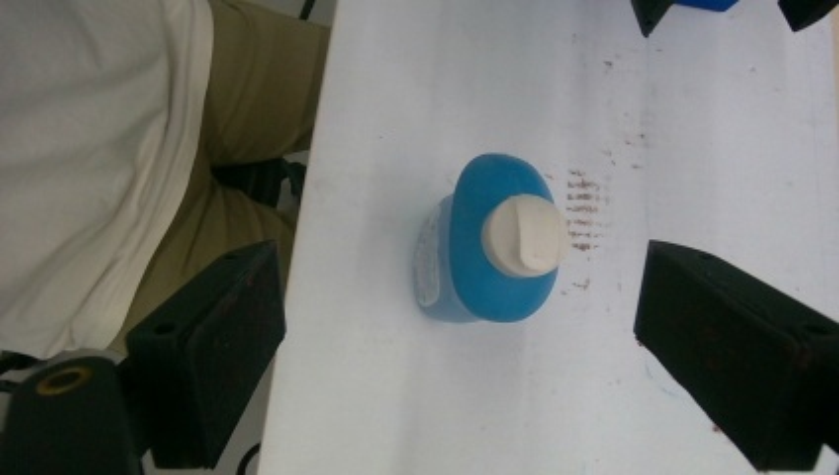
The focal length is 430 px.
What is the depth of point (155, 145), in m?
0.384
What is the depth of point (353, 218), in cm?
35.6
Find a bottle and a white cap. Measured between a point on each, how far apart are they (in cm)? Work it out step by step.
Bottle: pixel (493, 246), depth ≈ 16.9 cm
White cap: pixel (525, 238), depth ≈ 16.1 cm
Difference across the image ≈ 1.1 cm
Depth difference = 16.9 − 16.1 = 0.8 cm
Total distance = √(difference across the image² + depth difference²) = √(1.1² + 0.8²) = 1.4 cm
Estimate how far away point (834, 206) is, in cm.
41.4
